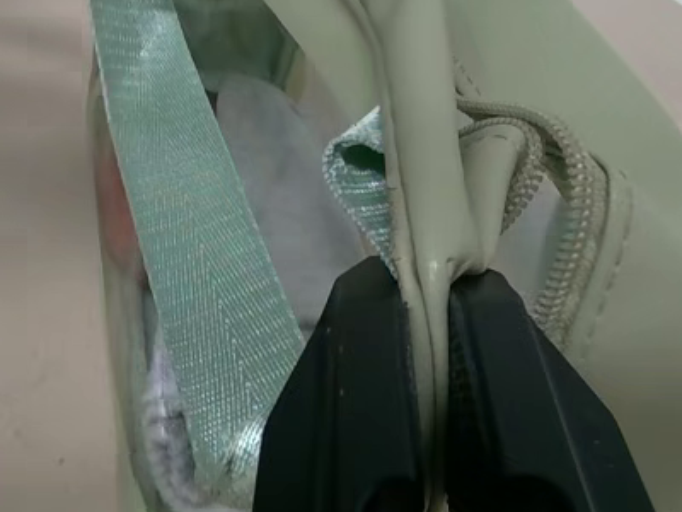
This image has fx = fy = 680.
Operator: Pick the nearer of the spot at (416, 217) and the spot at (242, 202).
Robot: The spot at (416, 217).
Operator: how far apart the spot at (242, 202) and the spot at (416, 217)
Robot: 2.2 inches.
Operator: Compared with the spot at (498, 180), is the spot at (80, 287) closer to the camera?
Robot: No.
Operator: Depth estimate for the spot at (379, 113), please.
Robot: 3.8 inches.
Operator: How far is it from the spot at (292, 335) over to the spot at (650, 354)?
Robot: 2.2 inches.
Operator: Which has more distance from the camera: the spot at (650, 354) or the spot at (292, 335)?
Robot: The spot at (292, 335).
